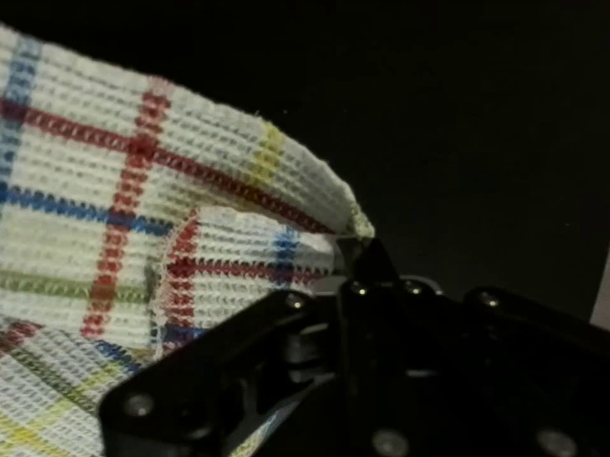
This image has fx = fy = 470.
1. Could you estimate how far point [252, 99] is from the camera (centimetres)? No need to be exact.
20
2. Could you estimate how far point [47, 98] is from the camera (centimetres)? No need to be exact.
14
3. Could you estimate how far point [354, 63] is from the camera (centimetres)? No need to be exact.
22
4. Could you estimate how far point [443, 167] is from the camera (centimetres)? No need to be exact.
27
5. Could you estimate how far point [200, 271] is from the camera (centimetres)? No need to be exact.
17
